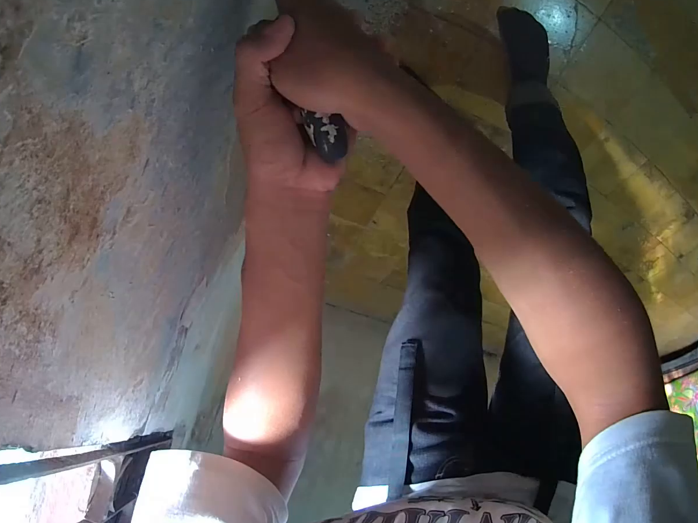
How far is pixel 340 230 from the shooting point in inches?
52.91

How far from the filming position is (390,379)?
500mm

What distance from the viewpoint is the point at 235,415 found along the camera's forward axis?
10.88 inches

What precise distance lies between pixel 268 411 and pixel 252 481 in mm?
63

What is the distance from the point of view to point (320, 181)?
22.8cm

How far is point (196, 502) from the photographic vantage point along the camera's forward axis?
199mm

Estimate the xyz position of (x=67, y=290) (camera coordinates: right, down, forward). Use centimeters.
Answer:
(-13.7, 1.6, 13.5)

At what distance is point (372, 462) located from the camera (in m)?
0.443

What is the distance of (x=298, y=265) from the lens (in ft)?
0.798

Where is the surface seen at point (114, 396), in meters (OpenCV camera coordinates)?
(-0.188, 0.115, 0.231)

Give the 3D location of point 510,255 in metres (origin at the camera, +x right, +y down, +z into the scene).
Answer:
(0.091, -0.003, 0.185)

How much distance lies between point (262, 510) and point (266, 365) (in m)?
0.120

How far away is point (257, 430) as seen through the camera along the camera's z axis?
0.887 ft

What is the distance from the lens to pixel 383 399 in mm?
495

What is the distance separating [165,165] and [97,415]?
7.71 inches

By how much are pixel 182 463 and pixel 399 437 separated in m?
0.293
